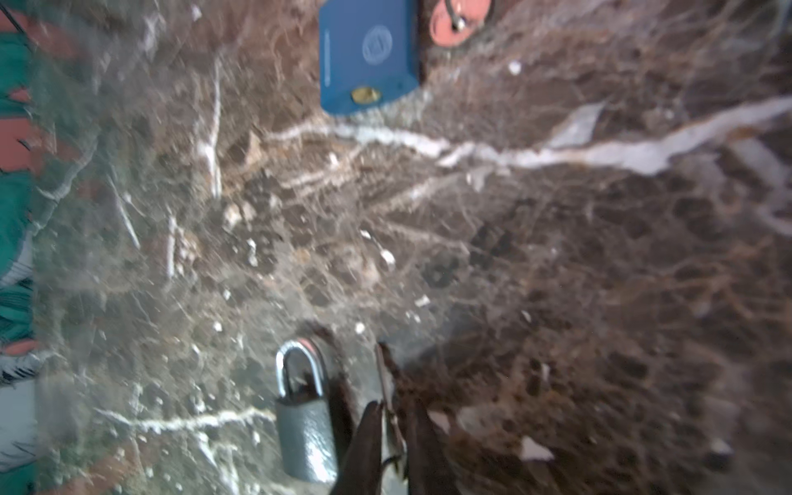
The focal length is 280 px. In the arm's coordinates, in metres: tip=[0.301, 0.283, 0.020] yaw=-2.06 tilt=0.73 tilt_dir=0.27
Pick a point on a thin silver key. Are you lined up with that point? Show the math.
Thin silver key: at (388, 386)
Spot straight below the gripper: (398, 408)
Error right in the picture ≈ -0.004 m
Error up in the picture ≈ 0.006 m
Picture right, in the arm's axes = (cos(yaw), sin(yaw)) = (cos(-2.06), sin(-2.06)) = (-0.470, -0.883)
Picture up, in the arm's axes = (-sin(yaw), cos(yaw)) = (0.883, -0.470)
Move = error right · picture right + error up · picture up = -0.004 · (-0.470, -0.883) + 0.006 · (0.883, -0.470) = (0.007, 0.001) m
New position = tip + move = (0.301, 0.283) + (0.007, 0.001) = (0.308, 0.284) m
Length of the move = √(0.007² + 0.001²) = 0.007 m
Lined up (within 0.02 m)? 0.007 < 0.02, so yes
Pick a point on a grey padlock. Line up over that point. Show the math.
Grey padlock: at (306, 437)
Spot straight below the gripper: (398, 408)
Error right in the picture ≈ -0.035 m
Error up in the picture ≈ -0.015 m
Picture right, in the arm's axes = (cos(yaw), sin(yaw)) = (cos(-2.06), sin(-2.06)) = (-0.470, -0.883)
Picture up, in the arm's axes = (-sin(yaw), cos(yaw)) = (0.883, -0.470)
Move = error right · picture right + error up · picture up = -0.035 · (-0.470, -0.883) + (-0.015) · (0.883, -0.470) = (0.003, 0.038) m
New position = tip + move = (0.301, 0.283) + (0.003, 0.038) = (0.304, 0.321) m
Length of the move = √(0.003² + 0.038²) = 0.038 m
Already lined up (within 0.02 m)? 0.038 ≥ 0.02, so no
